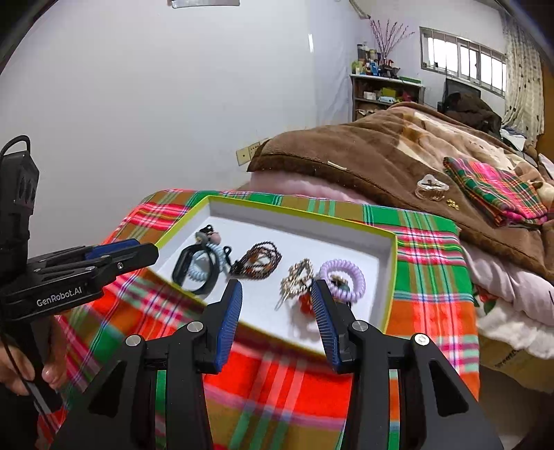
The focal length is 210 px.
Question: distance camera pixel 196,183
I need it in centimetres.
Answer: 99.4

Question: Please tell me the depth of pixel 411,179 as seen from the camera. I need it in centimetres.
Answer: 41.2

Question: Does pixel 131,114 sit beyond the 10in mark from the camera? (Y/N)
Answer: Y

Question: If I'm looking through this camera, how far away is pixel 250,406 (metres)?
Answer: 0.134

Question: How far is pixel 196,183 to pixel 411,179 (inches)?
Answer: 36.4

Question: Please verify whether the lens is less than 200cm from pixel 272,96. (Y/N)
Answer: Y

